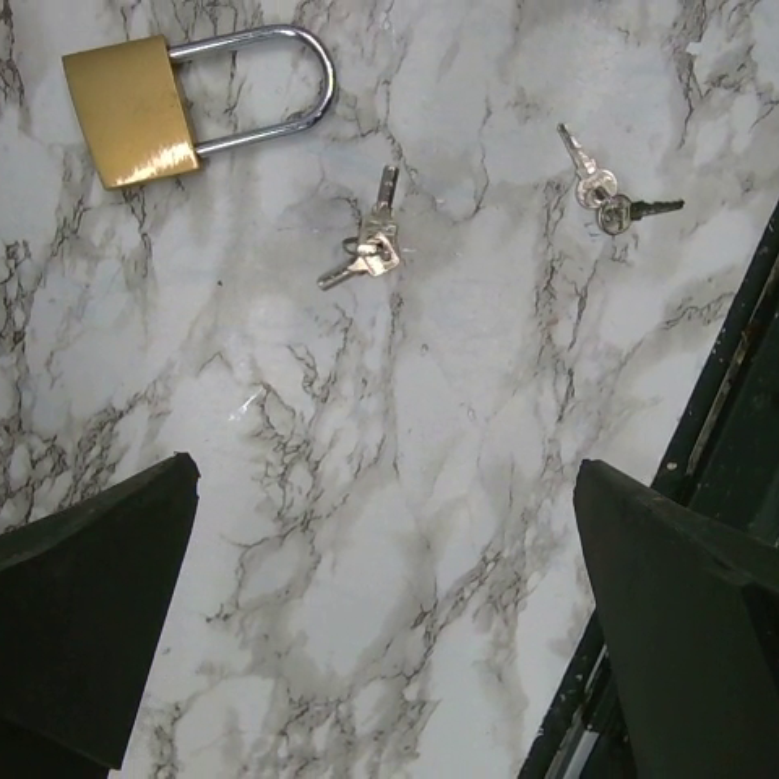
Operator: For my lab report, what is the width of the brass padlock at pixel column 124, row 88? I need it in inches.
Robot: 1.9 inches.
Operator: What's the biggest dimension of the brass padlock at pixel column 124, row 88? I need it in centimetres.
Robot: 11.4 centimetres.
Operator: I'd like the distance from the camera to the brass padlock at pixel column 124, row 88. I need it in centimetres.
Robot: 27.2 centimetres.
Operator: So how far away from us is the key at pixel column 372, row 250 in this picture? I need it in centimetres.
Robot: 31.4 centimetres.
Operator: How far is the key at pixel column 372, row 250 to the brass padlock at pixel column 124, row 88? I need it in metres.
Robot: 0.129 metres.
